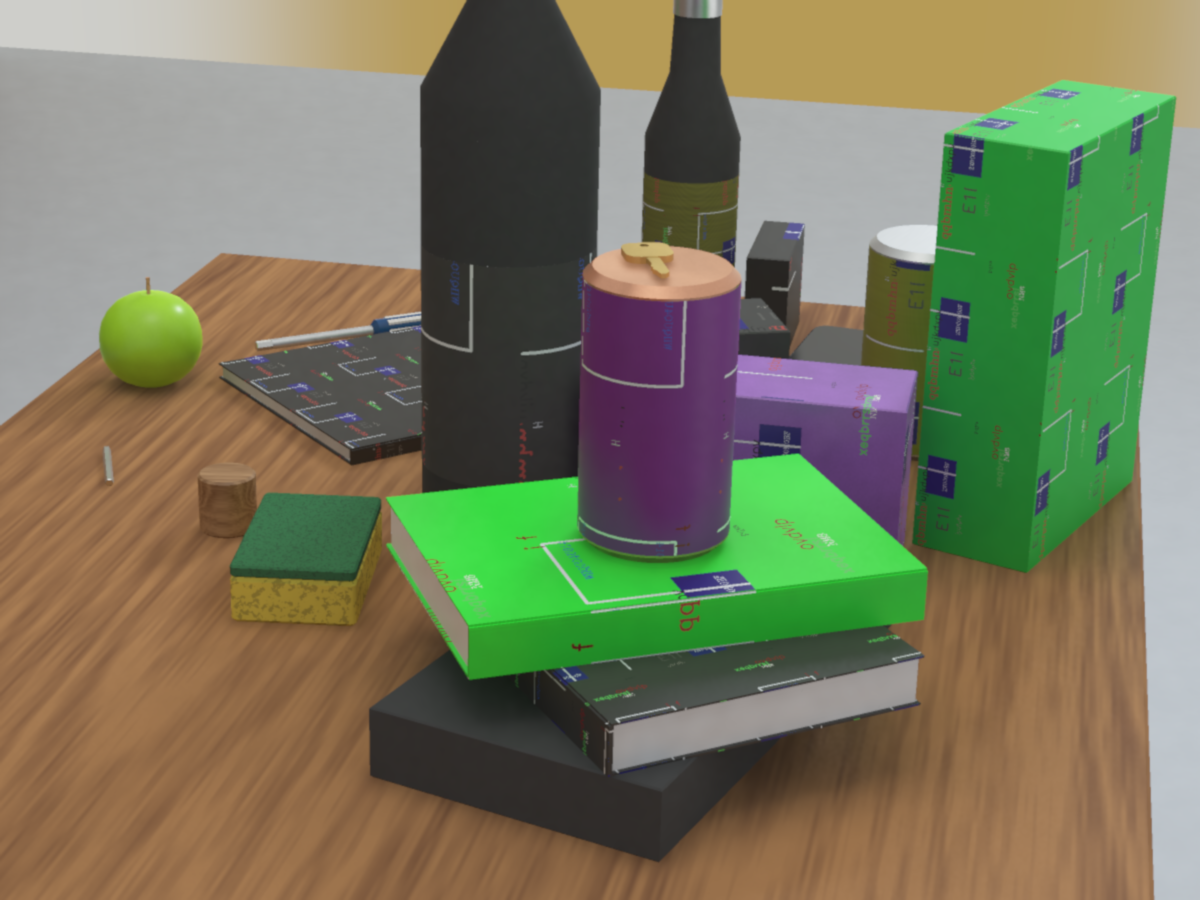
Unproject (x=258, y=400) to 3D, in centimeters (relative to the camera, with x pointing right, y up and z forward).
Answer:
(-20.3, 2.9, 137.6)

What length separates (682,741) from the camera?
0.915 metres

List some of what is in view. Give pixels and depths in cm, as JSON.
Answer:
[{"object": "book", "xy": [605, 607], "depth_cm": 93.6}]

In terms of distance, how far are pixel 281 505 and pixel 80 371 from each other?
0.319 m

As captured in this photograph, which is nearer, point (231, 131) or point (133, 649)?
point (133, 649)

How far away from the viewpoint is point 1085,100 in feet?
3.921

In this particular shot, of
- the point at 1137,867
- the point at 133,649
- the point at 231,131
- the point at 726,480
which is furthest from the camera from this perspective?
the point at 231,131

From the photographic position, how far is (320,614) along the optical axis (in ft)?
3.583

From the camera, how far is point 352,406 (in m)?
1.345

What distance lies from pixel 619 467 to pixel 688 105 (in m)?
0.505

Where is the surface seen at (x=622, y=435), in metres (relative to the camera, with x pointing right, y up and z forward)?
(0.009, 0.006, 0.956)

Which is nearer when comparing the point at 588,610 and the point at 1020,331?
the point at 588,610

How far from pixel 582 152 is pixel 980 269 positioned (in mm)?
203

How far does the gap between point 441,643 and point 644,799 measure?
0.687 feet

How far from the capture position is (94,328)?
159.14 inches

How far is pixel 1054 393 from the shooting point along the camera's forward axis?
1.147 metres

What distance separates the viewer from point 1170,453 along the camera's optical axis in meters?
3.600

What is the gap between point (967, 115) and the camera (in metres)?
5.734
